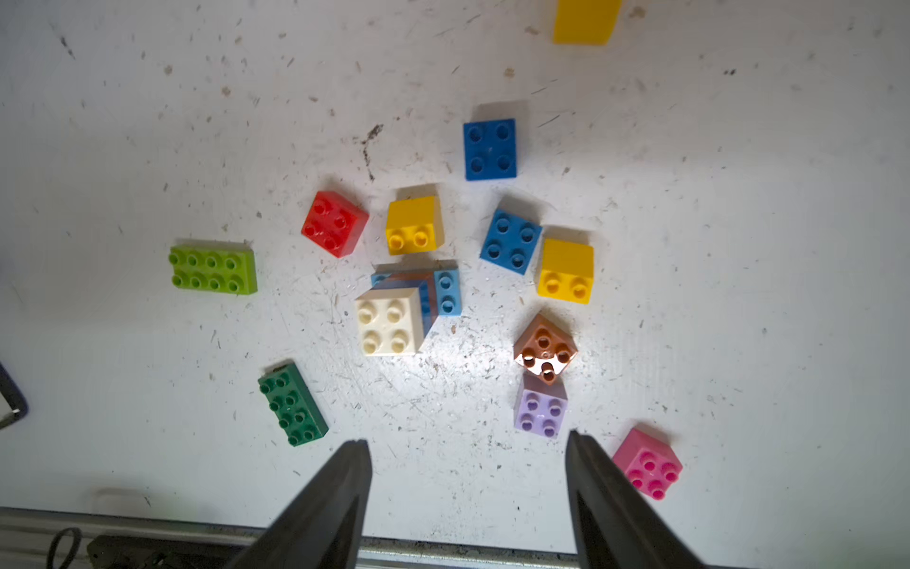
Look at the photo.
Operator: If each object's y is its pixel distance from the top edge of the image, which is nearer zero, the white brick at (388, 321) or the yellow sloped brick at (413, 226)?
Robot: the yellow sloped brick
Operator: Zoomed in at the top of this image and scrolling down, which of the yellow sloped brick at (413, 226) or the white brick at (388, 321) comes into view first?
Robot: the yellow sloped brick
